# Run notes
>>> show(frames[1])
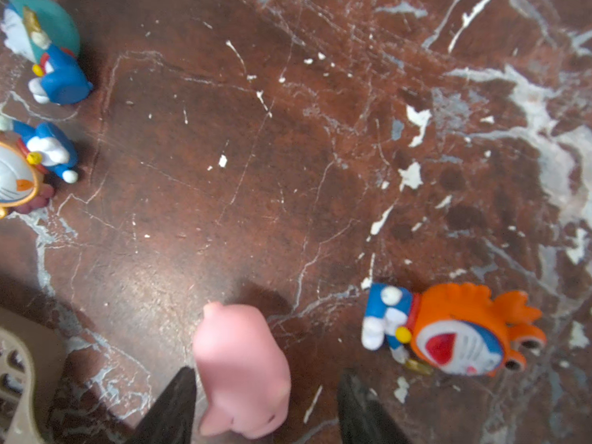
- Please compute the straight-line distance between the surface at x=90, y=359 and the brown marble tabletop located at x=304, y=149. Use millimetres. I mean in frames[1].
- 134 mm
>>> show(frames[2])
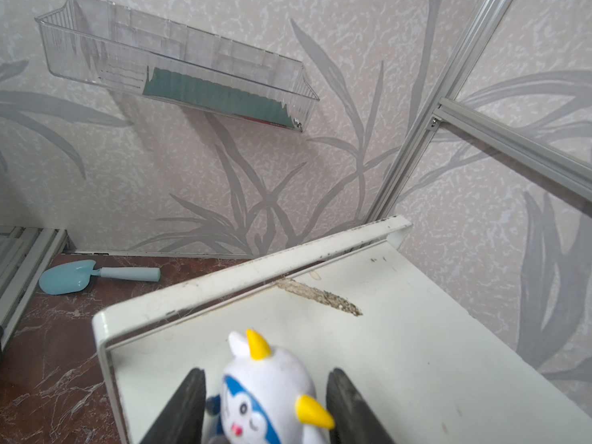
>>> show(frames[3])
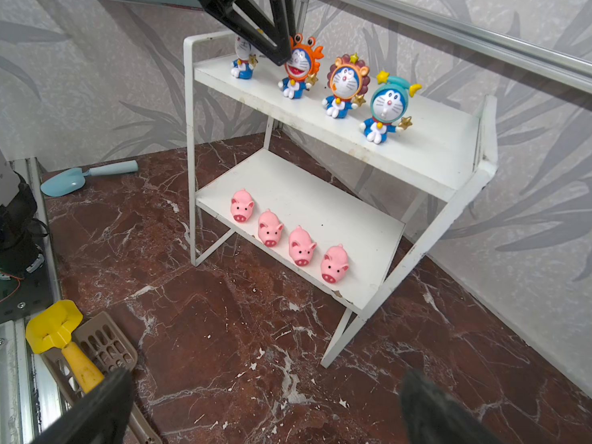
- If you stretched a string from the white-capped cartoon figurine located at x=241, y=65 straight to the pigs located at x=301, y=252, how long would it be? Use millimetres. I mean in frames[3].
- 210 mm
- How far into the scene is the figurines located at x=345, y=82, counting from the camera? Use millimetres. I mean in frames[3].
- 245 mm
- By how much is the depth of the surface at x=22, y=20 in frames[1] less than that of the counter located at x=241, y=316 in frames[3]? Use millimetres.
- 360 mm
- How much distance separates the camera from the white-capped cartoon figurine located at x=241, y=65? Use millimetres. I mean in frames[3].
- 282 mm
